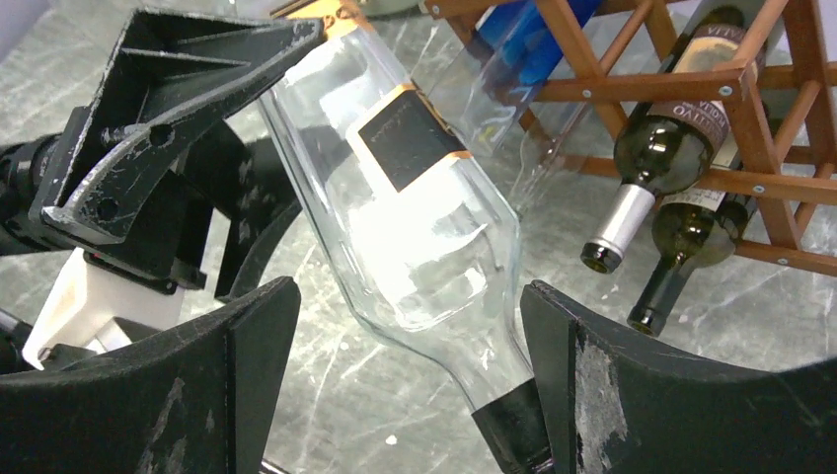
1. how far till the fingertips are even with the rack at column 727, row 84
7 inches
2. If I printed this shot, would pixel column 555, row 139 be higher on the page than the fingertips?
Yes
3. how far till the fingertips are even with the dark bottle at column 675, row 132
7 inches
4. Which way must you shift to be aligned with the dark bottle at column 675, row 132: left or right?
Right
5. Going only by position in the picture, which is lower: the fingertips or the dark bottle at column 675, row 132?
The fingertips
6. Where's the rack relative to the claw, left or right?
Right
